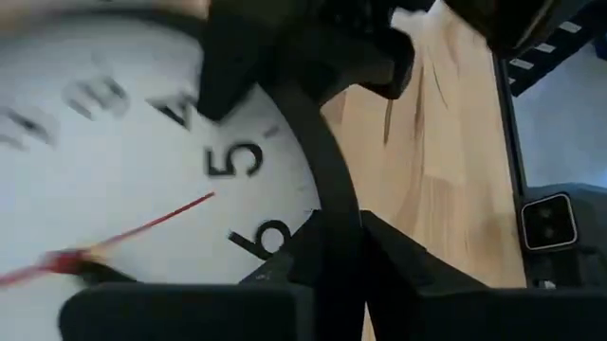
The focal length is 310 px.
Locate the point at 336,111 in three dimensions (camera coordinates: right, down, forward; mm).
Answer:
(31, -64, 317)

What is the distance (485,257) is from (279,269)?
28.7cm

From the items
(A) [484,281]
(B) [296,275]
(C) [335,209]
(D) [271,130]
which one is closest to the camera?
(B) [296,275]

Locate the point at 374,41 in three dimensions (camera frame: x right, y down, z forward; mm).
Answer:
(37, -71, 165)

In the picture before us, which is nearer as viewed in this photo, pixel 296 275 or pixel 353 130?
pixel 296 275

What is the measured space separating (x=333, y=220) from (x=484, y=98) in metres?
0.383

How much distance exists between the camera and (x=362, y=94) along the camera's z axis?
13.26 inches

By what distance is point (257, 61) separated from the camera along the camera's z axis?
12.5 centimetres

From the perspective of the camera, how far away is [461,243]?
0.285 m

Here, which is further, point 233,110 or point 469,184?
point 469,184

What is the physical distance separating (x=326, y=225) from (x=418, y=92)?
0.317 metres

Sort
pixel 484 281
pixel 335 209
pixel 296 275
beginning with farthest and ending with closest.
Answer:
pixel 484 281 → pixel 335 209 → pixel 296 275

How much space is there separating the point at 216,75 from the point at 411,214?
0.224 meters

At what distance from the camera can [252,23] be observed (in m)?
0.122

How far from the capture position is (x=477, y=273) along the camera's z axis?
275mm

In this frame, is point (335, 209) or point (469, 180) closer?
point (335, 209)

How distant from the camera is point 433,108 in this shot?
1.169 ft

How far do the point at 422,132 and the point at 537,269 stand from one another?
6.71 inches

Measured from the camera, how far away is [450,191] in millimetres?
309

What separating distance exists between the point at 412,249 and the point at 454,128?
320 mm

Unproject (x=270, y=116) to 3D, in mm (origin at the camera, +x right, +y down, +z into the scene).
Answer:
(-15, -24, 131)

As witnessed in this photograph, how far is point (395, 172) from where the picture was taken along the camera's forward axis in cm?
30.3

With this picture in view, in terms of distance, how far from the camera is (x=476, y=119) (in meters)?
0.366
